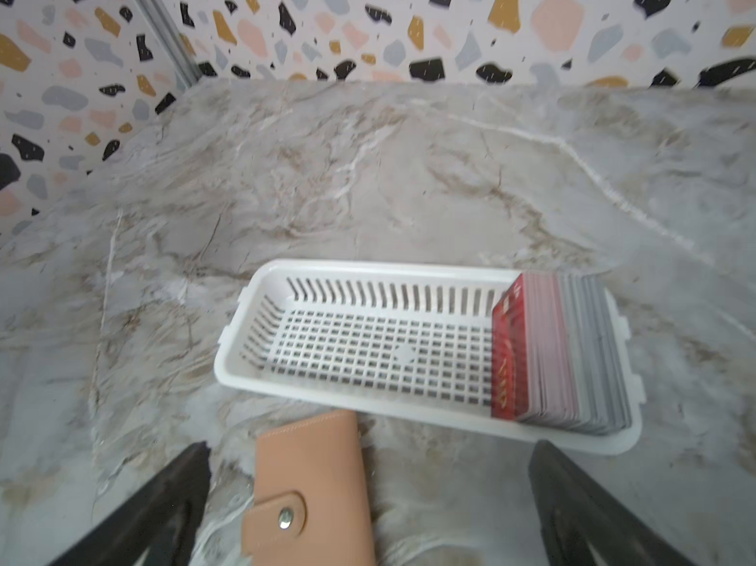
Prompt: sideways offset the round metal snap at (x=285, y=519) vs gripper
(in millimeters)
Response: left by 54 mm

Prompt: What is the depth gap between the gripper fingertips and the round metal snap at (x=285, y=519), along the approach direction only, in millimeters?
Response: 52 mm

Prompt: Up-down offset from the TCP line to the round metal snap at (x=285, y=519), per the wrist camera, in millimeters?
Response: down by 125 mm

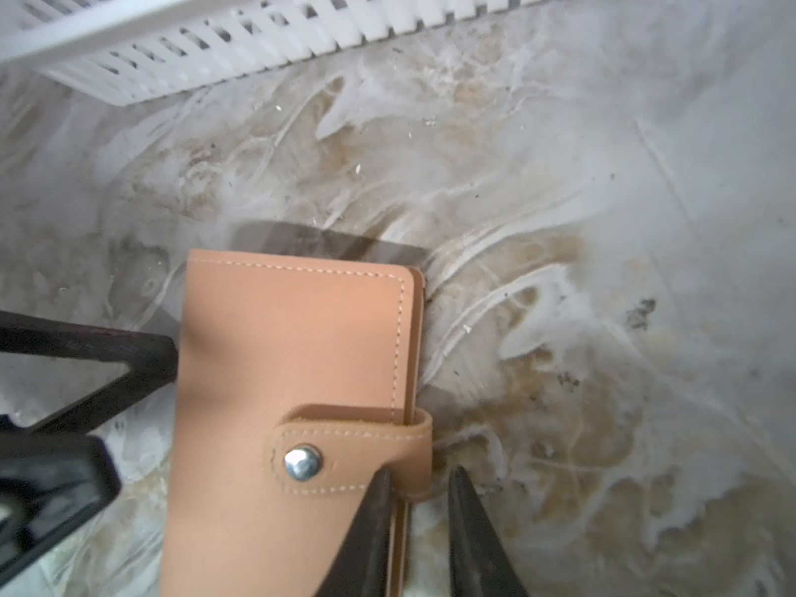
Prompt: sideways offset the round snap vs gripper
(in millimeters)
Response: left by 34 mm

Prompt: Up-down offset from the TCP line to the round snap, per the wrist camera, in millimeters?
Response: up by 8 mm

